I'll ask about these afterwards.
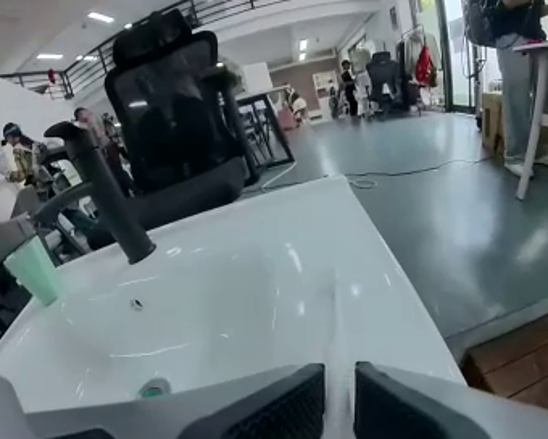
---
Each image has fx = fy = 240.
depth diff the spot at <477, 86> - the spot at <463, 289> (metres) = 1.67
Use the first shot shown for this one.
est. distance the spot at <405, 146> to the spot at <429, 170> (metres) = 0.75
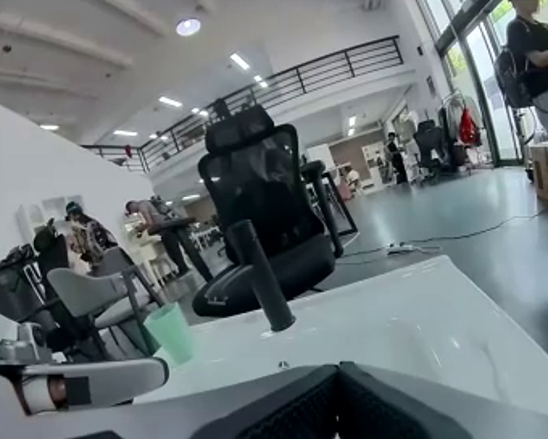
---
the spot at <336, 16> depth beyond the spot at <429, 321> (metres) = 4.46
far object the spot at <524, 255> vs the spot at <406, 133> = spot at <406, 133>
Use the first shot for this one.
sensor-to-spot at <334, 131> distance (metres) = 3.53
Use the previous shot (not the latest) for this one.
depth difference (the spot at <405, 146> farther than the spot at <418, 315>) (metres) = 2.00
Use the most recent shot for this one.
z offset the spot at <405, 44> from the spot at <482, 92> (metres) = 1.47
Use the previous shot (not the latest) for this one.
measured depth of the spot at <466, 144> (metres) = 1.73
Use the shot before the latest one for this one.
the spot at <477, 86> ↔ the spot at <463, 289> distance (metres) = 3.27
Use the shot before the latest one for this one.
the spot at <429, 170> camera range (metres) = 1.49
